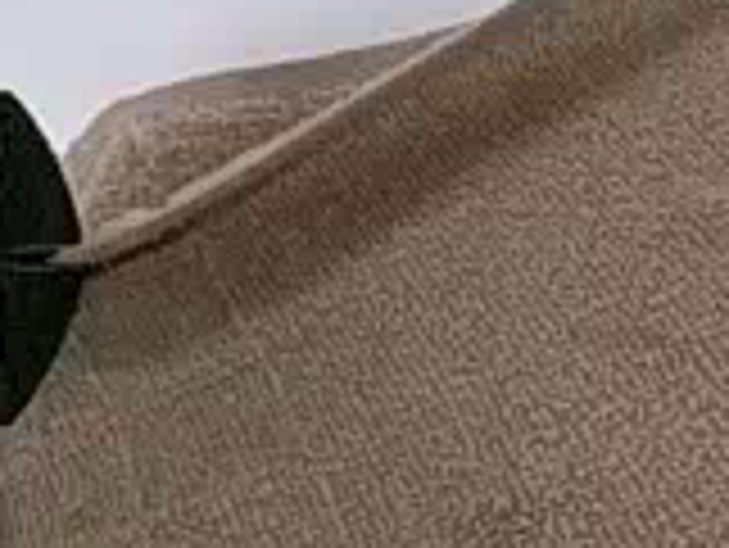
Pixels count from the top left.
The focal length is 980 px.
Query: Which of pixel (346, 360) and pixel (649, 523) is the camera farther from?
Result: Pixel (346, 360)
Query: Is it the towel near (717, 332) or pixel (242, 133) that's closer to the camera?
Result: The towel near (717, 332)
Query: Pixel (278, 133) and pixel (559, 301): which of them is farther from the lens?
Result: Pixel (278, 133)
